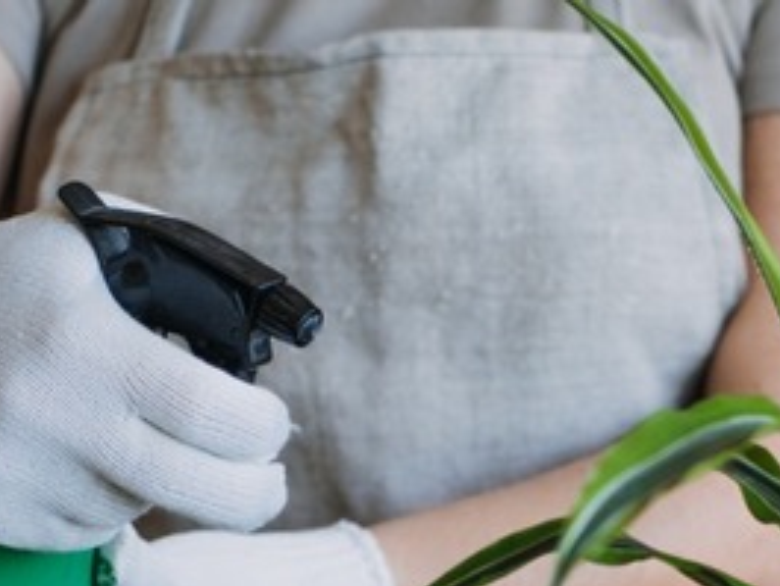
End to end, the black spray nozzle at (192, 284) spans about 0.09 metres.
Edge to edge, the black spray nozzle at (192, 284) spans 0.04 metres.
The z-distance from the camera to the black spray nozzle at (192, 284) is 1.32 metres.
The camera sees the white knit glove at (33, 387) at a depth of 1.33 metres.
